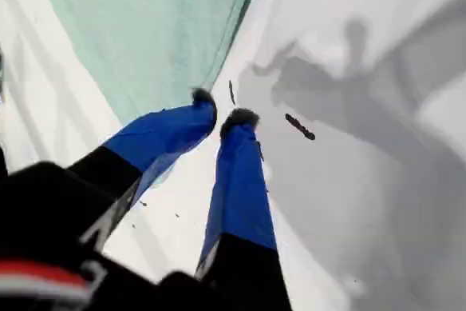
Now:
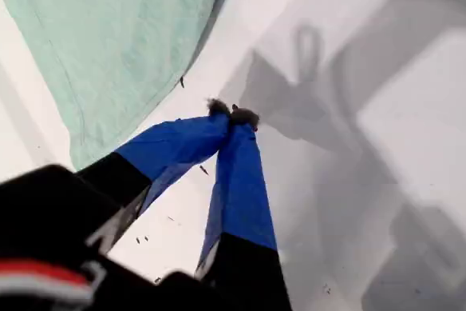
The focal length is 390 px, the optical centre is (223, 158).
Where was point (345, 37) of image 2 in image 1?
[396, 25]
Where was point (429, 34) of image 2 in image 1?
out of view
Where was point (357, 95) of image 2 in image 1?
[419, 89]
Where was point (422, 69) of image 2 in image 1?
out of view
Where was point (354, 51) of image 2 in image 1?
[408, 38]
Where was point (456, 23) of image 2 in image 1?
out of view
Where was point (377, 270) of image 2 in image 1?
out of view
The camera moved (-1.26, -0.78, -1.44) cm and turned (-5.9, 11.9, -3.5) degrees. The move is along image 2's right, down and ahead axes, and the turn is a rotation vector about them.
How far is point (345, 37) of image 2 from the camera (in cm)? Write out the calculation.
Match in image 1: (396, 25)
Lens distortion: small
Corrected for the turn = (396, 25) rotated by (5.9, -11.9, 3.5) degrees = (319, -2)
Shift in y = -2 - 37 = -39 px
Pixels from centre = -2 - 158 = -160 px
Depth = (focal length * move down - pixels from centre * move ahead) / shift = (390 * (-0.78) - (-160) * (-1.44)) / (-39) = (-304.2 - 230.4) / (-39) = -534.6 / (-39) = 13.7 cm
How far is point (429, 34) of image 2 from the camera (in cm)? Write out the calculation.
Match in image 1: out of view, so can't triangulate
Depth ≈ 11.7 cm
